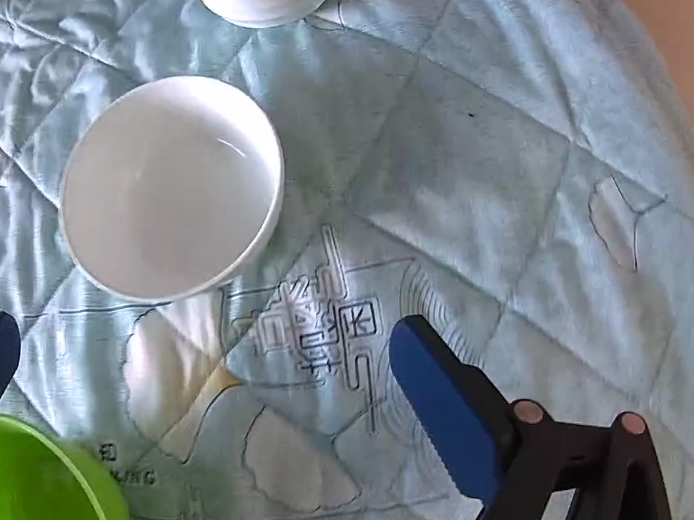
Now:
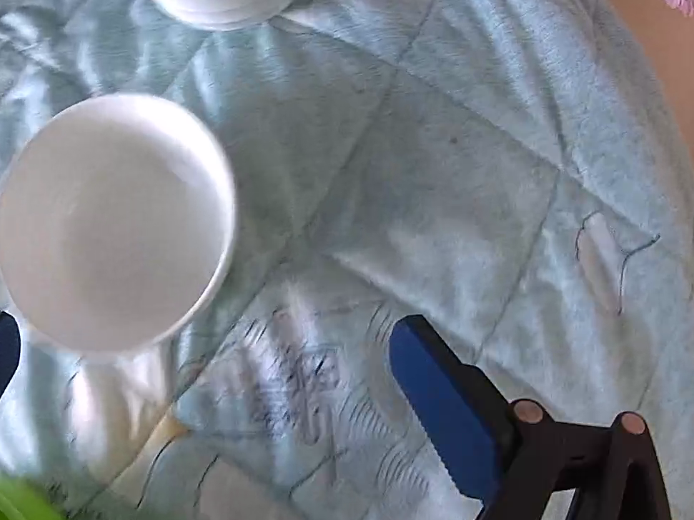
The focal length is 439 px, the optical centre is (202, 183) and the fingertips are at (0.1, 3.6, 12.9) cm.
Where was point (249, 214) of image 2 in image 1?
[293, 183]
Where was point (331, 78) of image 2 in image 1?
[361, 66]
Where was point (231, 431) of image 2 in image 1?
[278, 381]
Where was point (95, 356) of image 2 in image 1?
[151, 315]
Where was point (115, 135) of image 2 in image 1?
[172, 113]
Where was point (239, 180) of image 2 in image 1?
[282, 152]
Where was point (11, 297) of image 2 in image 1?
[78, 262]
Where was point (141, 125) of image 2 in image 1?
[195, 104]
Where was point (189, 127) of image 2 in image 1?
[239, 105]
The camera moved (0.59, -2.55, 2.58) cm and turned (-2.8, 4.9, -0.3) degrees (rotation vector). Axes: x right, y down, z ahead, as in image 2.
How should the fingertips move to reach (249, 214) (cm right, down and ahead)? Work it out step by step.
Match in image 1: (293, 183)
Lens distortion: small
Without the rotation = (293, 183) rotated by (2.8, -4.9, 0.3) degrees = (255, 162)
Shift in y = 162 - 214 = -52 px
Pixels from centre = 162 - 183 = -21 px
Depth = (focal length × move down - pixels from centre × move ahead) / shift = (439 × (-2.55) - (-21) × 2.58) / (-52) = (-1119.45 - (-54.18)) / (-52) = -1065.27 / (-52) = 20.5 cm
Right of the camera = (x - centre x) × depth / focal length = (249 - 202) × 20.5 / 439 = 2.2 cm
Down from the camera = (y - centre y) × depth / focal length = (214 - 183) × 20.5 / 439 = 1.4 cm
Offset = (right, down, depth) - fingertips = (2.2, 1.4, 20.5) - (0.1, 3.6, 12.9) = (2.1, -2.2, 7.6) cm
Between the fingers? no
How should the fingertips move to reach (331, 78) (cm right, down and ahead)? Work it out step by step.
Match in image 1: (361, 66)
Lens distortion: too large to triangulate
Depth by eye ≈ 21.7 cm
Right of the camera ≈ 6.7 cm
Down from the camera ≈ -5.5 cm
Offset = (right, down, depth) - fingertips = (6.7, -5.5, 21.7) - (0.1, 3.6, 12.9) = (6.6, -9.1, 8.8) cm
Between the fingers? no
